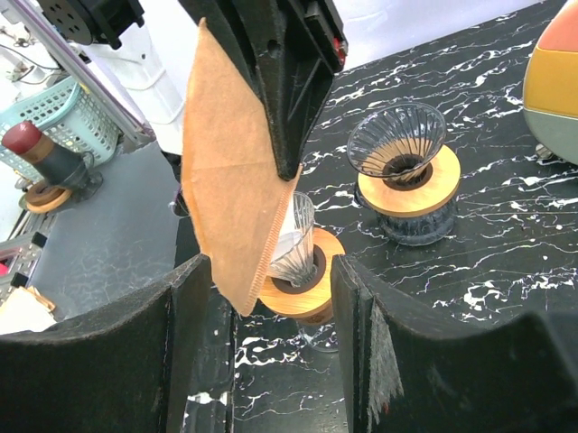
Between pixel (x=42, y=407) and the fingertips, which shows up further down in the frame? Pixel (x=42, y=407)
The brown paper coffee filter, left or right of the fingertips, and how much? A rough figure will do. 2 cm to the left
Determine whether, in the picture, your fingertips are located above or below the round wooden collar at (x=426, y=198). Below
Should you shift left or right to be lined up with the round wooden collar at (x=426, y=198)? Right
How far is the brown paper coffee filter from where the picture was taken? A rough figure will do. 19 cm
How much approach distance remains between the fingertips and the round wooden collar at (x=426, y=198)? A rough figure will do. 19 cm
